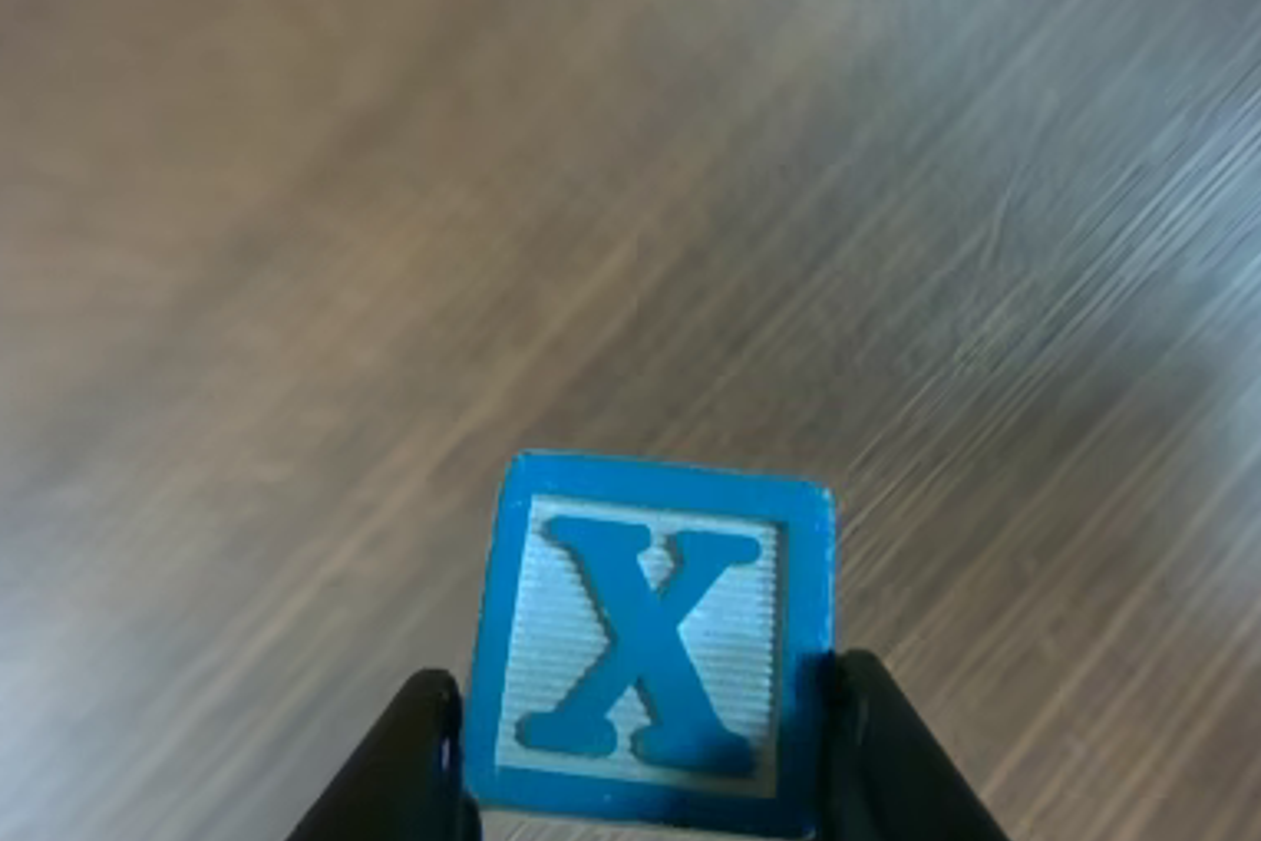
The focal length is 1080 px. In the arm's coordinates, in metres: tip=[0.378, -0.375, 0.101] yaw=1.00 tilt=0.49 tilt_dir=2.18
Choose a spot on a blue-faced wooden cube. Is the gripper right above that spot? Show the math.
Blue-faced wooden cube: pixel (655, 634)
Where the gripper would land: (630, 717)
Error right in the image ~ 0.002 m
Error up in the image ~ 0.007 m
Image right, in the arm's axes = (cos(yaw), sin(yaw)) = (cos(1.00), sin(1.00)) = (0.540, 0.841)
Image up, in the arm's axes = (-sin(yaw), cos(yaw)) = (-0.841, 0.540)
Move = error right * image right + error up * image up = 0.002 * (0.540, 0.841) + 0.007 * (-0.841, 0.540) = (-0.005, 0.005) m
Goal = tip + move = (0.378, -0.375) + (-0.005, 0.005) = (0.373, -0.370) m
Distance to move = sqrt((-0.005)**2 + 0.005**2) = 0.007 m
Lined up (within 0.02 m)? 0.007 < 0.02, so yes
